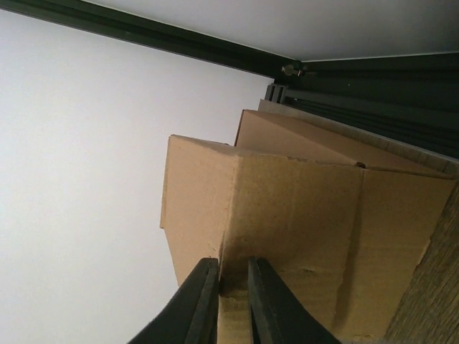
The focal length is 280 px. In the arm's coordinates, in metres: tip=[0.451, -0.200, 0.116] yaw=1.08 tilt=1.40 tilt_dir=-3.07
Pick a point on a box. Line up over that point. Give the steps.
Box: pixel (341, 213)
Where the gripper would land: (237, 273)
Gap right in the image ≈ 0.015 m
Gap up in the image ≈ 0.021 m
Image right, in the arm's axes = (cos(yaw), sin(yaw)) = (cos(1.08), sin(1.08)) = (0.471, 0.882)
Image up, in the arm's axes = (-sin(yaw), cos(yaw)) = (-0.882, 0.471)
Move = gap right · image right + gap up · image up = 0.015 · (0.471, 0.882) + 0.021 · (-0.882, 0.471) = (-0.011, 0.023) m
Target = tip + move = (0.451, -0.200) + (-0.011, 0.023) = (0.440, -0.177) m
Length of the move = √((-0.011)² + 0.023²) = 0.025 m
Already lined up (within 0.02 m)? 0.025 ≥ 0.02, so no
